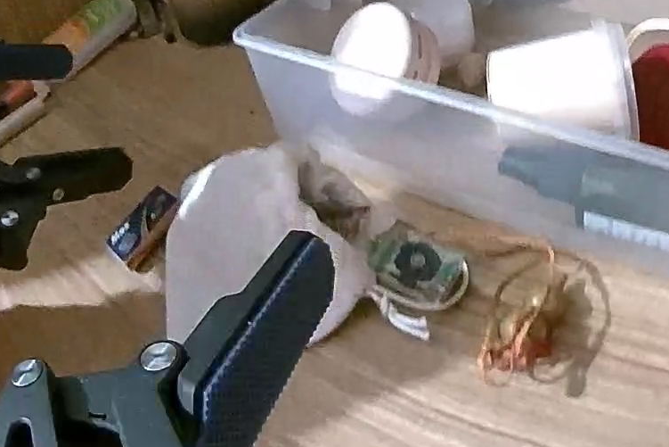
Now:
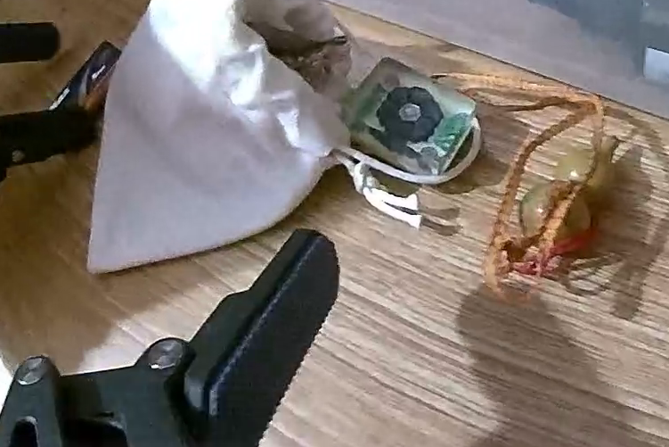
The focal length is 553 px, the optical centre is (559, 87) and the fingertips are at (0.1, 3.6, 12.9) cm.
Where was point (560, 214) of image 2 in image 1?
[525, 329]
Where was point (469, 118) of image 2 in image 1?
[460, 263]
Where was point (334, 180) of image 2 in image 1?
[366, 307]
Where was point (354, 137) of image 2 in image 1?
[379, 277]
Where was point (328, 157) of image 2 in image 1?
[360, 292]
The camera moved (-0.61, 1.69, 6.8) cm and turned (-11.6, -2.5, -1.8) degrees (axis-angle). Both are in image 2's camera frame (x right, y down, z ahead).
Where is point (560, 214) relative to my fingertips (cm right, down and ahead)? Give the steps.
In image 1: (525, 329)
Lens distortion: too large to triangulate
Estimated depth ~ 13.1 cm
Right of the camera = (x - centre x) * depth / focal length = (560 - 559) * 13.1 / 553 = 0.0 cm
Down from the camera = (y - centre y) * depth / focal length = (214 - 87) * 13.1 / 553 = 3.0 cm
Offset = (right, down, depth) - fingertips = (0.0, 3.0, 13.1) - (0.1, 3.6, 12.9) = (-0.1, -0.6, 0.2) cm
Between the fingers? yes
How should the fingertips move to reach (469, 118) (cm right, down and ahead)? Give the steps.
In image 1: (460, 263)
Lens distortion: too large to triangulate
Estimated depth ~ 16.2 cm
Right of the camera = (x - centre x) * depth / focal length = (469 - 559) * 16.2 / 553 = -2.6 cm
Down from the camera = (y - centre y) * depth / focal length = (118 - 87) * 16.2 / 553 = 0.9 cm
Offset = (right, down, depth) - fingertips = (-2.6, 0.9, 16.2) - (0.1, 3.6, 12.9) = (-2.7, -2.7, 3.3) cm
Between the fingers? no
